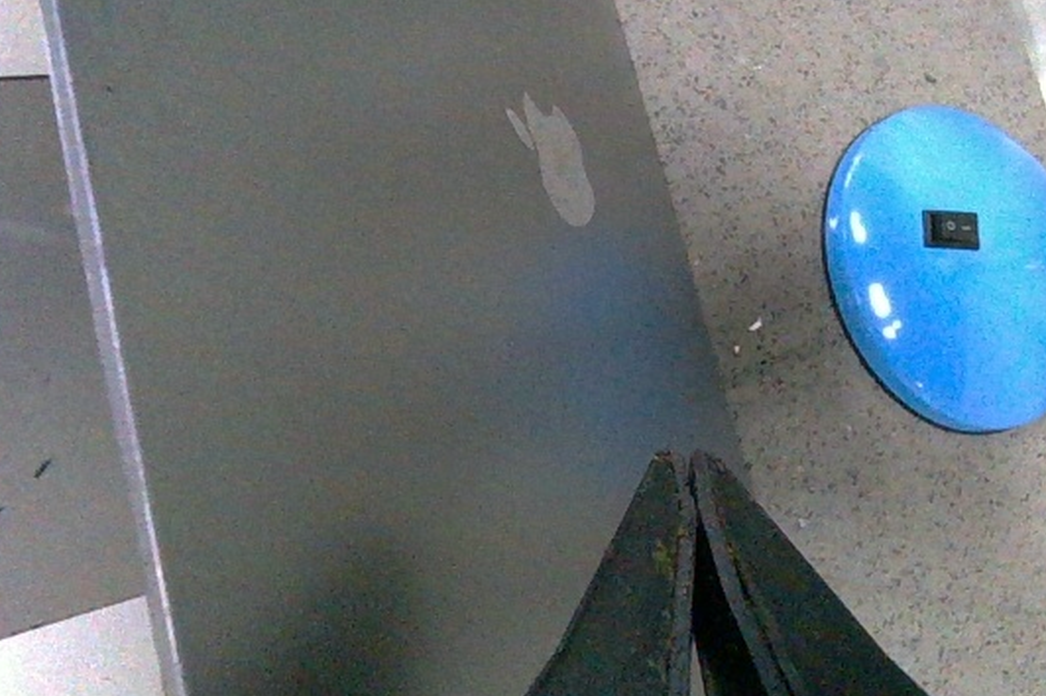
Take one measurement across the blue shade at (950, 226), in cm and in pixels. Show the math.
Actual span ≈ 14.0 cm
Edge pixels: (929, 107), (986, 432)
Span in the image = √((986 - 929)² + (432 - 107)²) = 330 px
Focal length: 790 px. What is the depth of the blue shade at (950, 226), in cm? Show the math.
Distance from the camera = focal length · actual span / span in the image = 790 · 14.0 / 330 = 33.5 cm
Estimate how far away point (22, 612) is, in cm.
17.9
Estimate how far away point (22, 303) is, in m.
0.19
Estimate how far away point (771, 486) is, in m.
0.28
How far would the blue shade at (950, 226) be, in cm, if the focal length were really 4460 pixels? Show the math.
Distance from the camera = focal length · actual span / span in the image = 4460 · 14.0 / 330 = 189.2 cm
